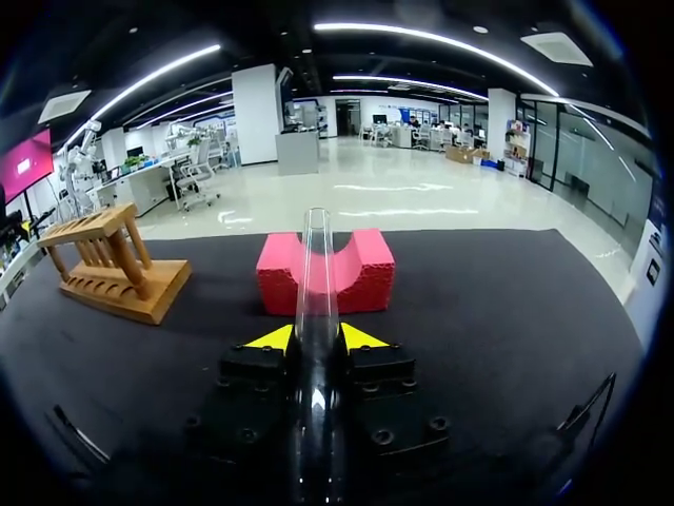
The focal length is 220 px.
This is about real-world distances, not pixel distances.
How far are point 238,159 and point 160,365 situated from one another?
17.172 ft

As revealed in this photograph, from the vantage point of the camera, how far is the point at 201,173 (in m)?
2.614

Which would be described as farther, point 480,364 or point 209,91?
point 209,91

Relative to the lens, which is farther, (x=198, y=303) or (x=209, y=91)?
(x=209, y=91)

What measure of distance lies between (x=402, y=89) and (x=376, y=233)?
20.811 feet

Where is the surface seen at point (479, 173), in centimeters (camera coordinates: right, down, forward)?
(323.1, -148.3, 359.5)

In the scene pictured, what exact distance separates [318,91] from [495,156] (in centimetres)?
485.5

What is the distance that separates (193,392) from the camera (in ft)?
0.284

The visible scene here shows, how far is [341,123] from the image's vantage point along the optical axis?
16.715 ft

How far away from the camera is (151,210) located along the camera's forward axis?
2827mm

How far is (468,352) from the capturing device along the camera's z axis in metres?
0.101

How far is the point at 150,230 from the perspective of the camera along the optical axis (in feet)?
7.089

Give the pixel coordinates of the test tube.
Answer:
[314, 265]

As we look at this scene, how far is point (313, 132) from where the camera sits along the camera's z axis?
324.0 centimetres

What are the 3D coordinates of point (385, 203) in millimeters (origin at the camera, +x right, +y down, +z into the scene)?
(702, -461, 2400)

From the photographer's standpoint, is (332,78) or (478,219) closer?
(478,219)

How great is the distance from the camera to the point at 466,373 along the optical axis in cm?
9.0

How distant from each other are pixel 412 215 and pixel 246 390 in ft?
7.549
